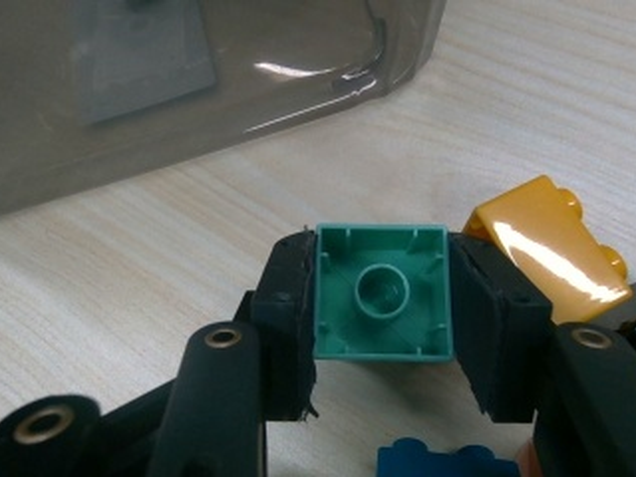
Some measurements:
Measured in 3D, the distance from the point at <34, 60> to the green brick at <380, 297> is 16.5 centimetres.
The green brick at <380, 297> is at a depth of 9.7 centimetres.
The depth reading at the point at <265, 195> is 14.0 centimetres.
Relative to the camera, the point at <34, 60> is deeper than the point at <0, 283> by 2.7 centimetres.
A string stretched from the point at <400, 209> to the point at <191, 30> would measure 10.5 centimetres.
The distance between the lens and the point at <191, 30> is 16.3 centimetres.
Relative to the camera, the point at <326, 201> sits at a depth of 13.6 centimetres.
